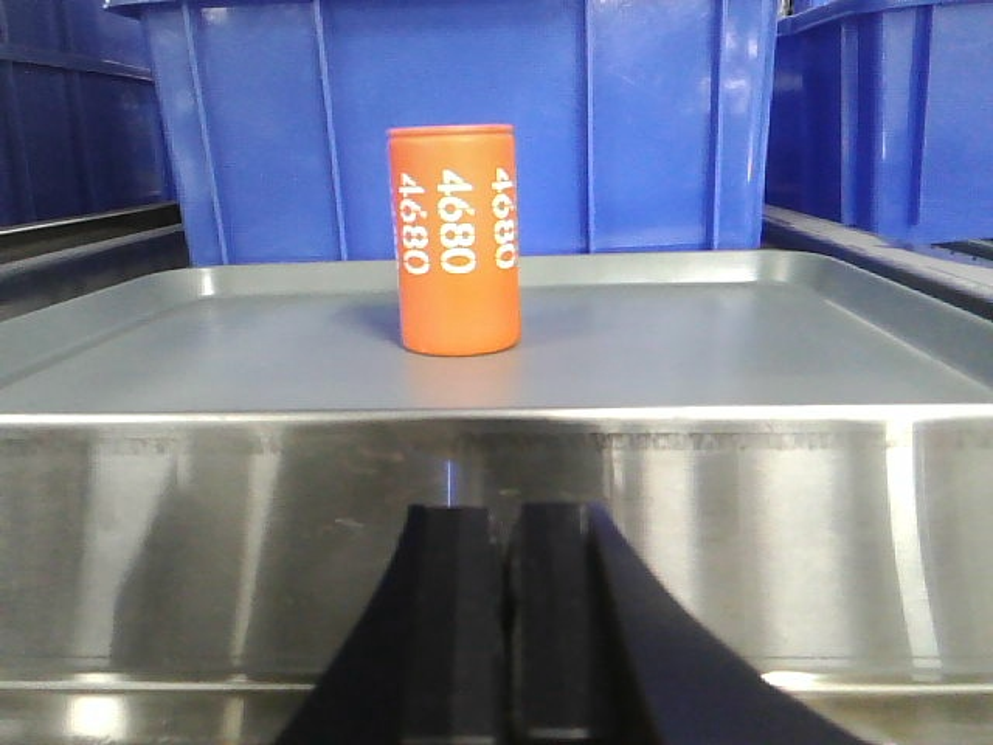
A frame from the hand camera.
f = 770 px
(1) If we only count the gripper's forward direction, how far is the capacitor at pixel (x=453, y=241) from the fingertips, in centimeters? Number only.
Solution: 16.1
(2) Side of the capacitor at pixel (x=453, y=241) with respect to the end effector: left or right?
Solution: left
